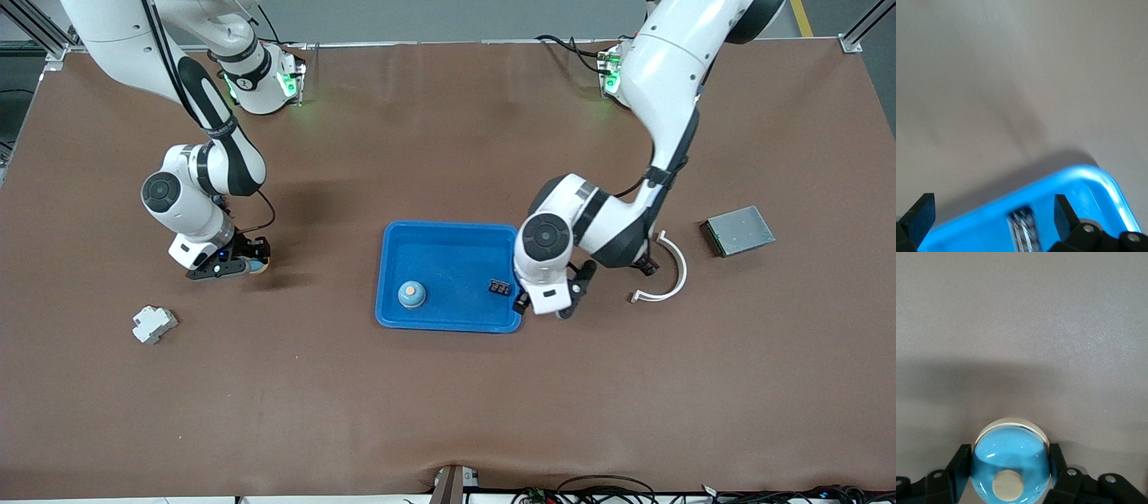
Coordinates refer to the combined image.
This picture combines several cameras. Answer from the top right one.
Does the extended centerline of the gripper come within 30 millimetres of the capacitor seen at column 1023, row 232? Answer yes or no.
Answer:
no
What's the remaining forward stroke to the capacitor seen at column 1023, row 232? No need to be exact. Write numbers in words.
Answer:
thirty-eight millimetres
